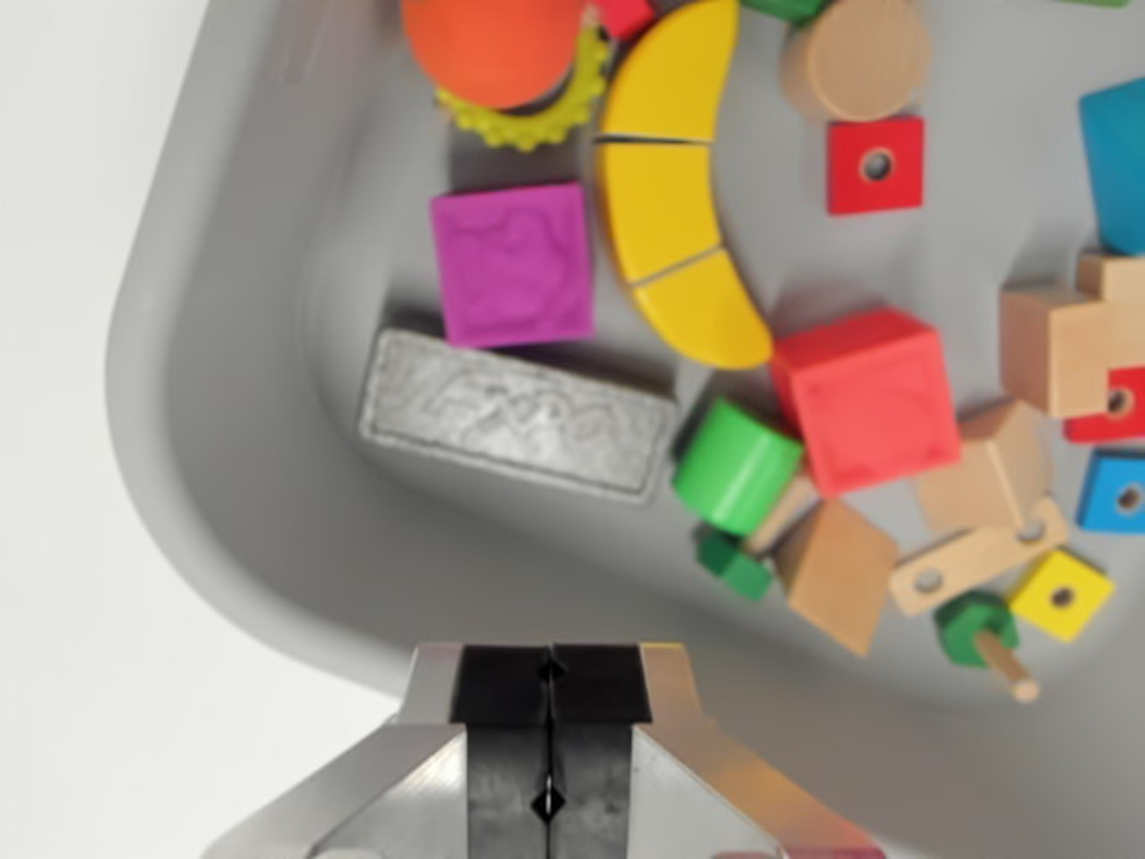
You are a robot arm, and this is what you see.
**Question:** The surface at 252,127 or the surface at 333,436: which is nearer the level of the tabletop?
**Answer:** surface at 333,436

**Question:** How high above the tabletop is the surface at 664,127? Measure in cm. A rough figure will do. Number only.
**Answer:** 3

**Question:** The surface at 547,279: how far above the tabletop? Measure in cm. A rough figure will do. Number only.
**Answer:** 5

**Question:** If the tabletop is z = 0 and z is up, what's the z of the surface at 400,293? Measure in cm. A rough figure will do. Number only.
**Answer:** 0

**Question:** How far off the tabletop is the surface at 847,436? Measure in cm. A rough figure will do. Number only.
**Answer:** 5

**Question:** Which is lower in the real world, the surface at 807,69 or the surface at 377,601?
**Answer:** surface at 807,69

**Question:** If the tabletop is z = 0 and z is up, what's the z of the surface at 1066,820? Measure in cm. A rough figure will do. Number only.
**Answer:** 8

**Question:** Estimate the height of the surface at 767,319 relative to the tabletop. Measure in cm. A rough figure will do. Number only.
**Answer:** 0

